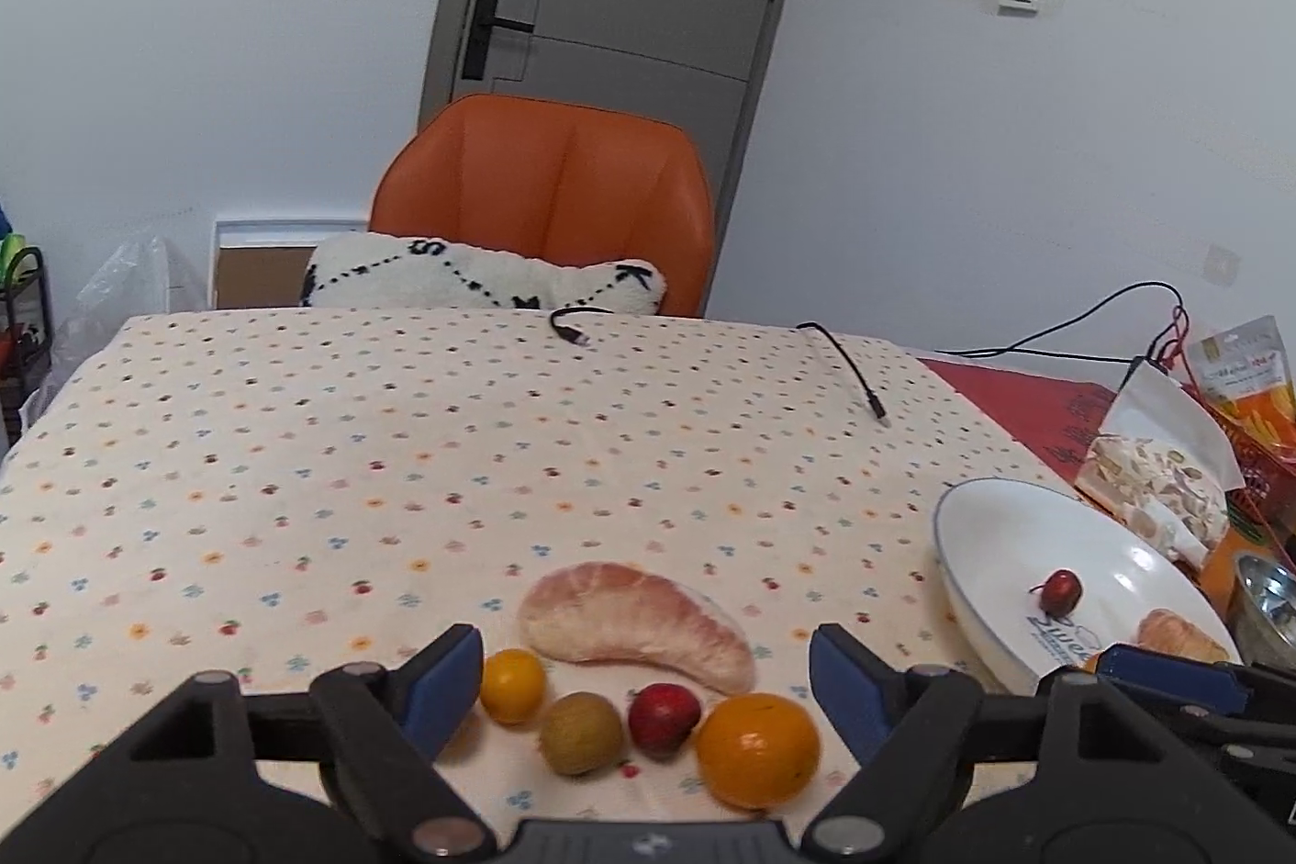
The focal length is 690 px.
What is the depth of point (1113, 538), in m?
0.35
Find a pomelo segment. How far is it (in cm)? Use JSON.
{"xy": [635, 625], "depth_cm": 24.4}
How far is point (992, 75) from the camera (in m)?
0.97
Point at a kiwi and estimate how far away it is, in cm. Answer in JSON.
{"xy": [582, 734], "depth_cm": 19.1}
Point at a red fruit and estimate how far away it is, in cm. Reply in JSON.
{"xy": [663, 717], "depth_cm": 20.3}
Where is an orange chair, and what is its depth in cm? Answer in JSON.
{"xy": [548, 201], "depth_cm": 90.3}
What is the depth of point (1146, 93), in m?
0.70
